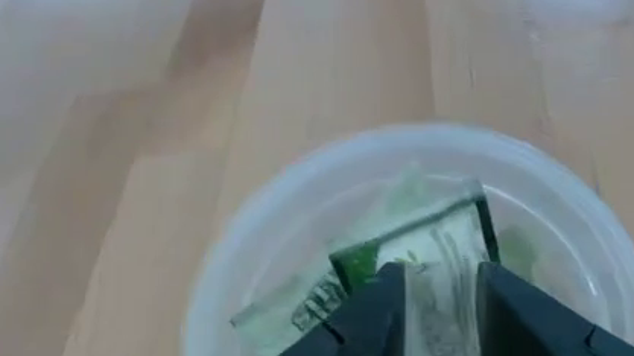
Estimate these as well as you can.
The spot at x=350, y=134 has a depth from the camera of 0.218 m.
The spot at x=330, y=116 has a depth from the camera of 0.228 m.
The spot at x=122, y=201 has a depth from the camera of 0.229 m.
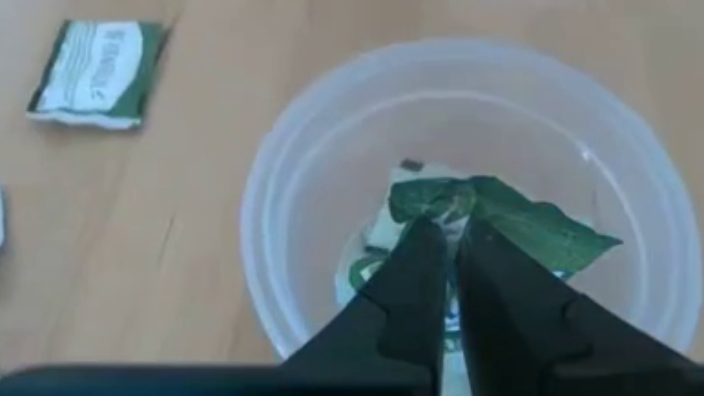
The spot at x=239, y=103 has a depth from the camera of 0.215 m.
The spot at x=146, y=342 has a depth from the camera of 0.174 m.
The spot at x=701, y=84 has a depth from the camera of 0.220 m.
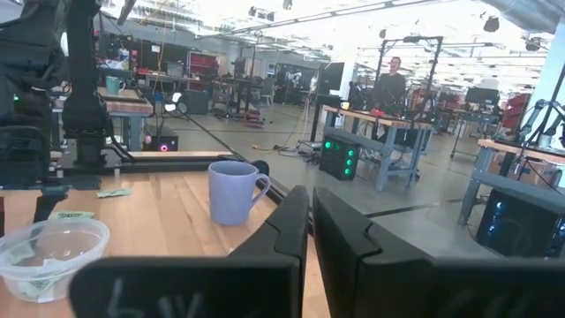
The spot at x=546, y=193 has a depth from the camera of 2.373 m.
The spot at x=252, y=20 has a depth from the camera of 5.207 m.
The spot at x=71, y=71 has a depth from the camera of 0.579 m.
